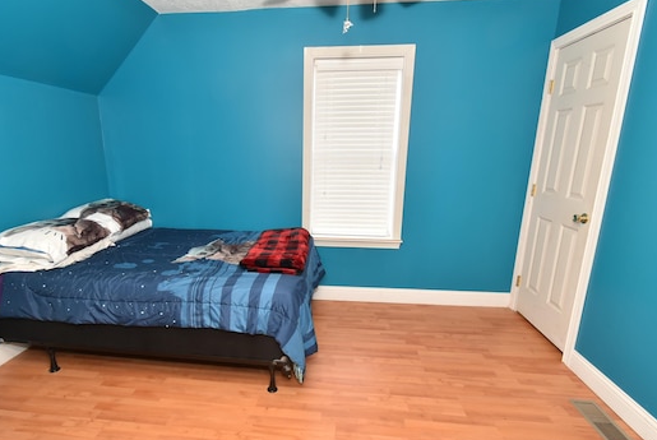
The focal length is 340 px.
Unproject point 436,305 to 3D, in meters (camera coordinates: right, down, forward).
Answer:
(1.00, 0.81, 3.30)

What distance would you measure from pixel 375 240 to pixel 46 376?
8.76ft

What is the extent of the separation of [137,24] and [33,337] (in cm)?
253

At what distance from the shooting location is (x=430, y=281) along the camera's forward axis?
330cm

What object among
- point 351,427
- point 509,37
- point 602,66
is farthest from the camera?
point 509,37

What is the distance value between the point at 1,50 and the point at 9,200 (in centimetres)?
96

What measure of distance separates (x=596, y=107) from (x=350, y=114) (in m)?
1.68

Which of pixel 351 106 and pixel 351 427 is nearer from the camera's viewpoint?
pixel 351 427

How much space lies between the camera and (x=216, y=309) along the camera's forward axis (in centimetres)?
194

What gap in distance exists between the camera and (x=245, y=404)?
191 cm

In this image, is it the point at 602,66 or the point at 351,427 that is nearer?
the point at 351,427

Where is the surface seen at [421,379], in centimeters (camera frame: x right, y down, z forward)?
(59, 104, 223)

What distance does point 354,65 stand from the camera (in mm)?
3012

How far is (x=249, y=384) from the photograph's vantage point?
210 cm

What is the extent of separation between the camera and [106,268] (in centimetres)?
213

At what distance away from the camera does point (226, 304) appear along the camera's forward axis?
1.93m

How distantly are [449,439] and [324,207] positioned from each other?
2.06 m

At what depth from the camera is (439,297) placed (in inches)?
130

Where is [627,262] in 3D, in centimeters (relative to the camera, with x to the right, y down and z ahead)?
(169, 25, 212)

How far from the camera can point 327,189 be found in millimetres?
3231

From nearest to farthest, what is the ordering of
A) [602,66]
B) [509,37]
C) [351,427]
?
[351,427] → [602,66] → [509,37]

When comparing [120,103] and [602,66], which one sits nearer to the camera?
[602,66]

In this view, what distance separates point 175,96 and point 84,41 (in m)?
0.76
